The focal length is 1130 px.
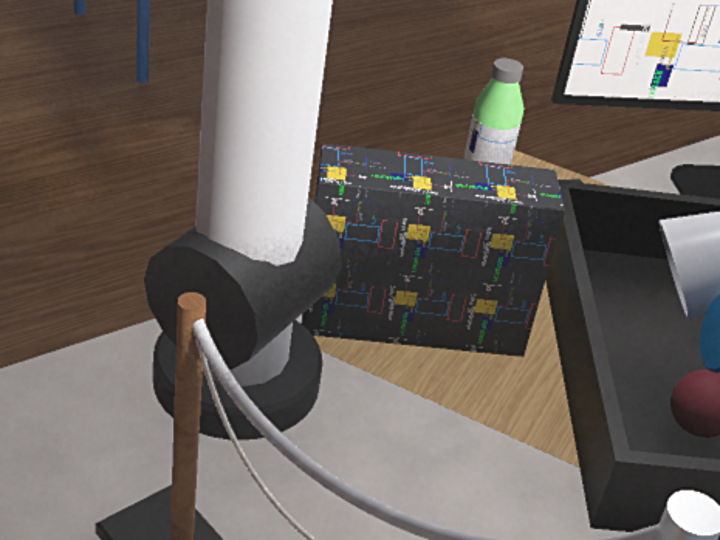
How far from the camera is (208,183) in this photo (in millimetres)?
792

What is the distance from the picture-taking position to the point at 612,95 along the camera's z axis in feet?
3.730

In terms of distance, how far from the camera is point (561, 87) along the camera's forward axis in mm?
1124

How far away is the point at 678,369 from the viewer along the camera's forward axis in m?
1.024

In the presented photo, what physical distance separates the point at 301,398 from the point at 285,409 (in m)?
0.016

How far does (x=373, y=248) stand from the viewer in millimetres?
943

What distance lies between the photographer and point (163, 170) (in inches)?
92.82

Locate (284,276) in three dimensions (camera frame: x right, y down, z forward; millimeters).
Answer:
(-56, 5, 830)

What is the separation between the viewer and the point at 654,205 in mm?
1123

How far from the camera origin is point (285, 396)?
0.887 m

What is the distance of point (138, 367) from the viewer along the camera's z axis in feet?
3.096

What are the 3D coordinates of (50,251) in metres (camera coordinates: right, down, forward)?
(-0.574, -0.034, 2.097)

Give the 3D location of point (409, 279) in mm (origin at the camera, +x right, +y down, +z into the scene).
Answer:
(42, 8, 963)
